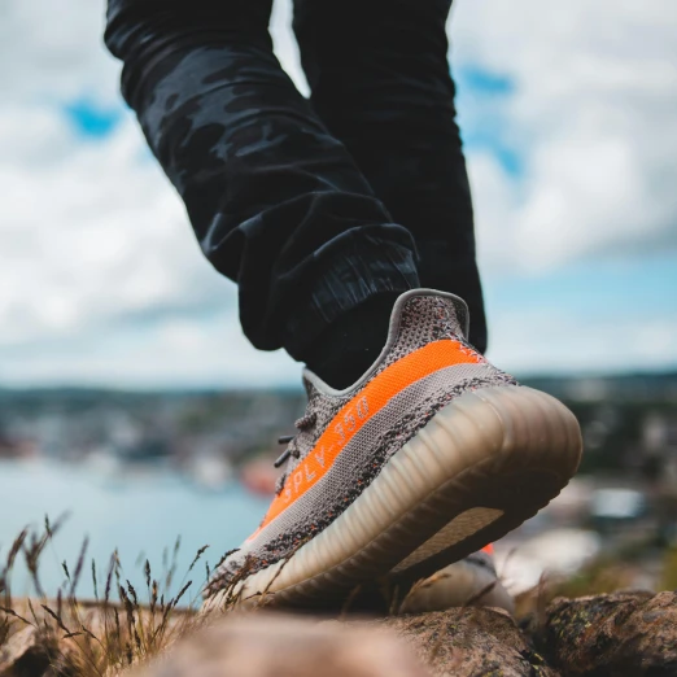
How far off is the shoe upper at (365, 424) from whoever took this picture?

Approx. 70.1 centimeters

How far is the sneaker at (401, 468) from where the picture was taken?

Approx. 66.7 centimeters

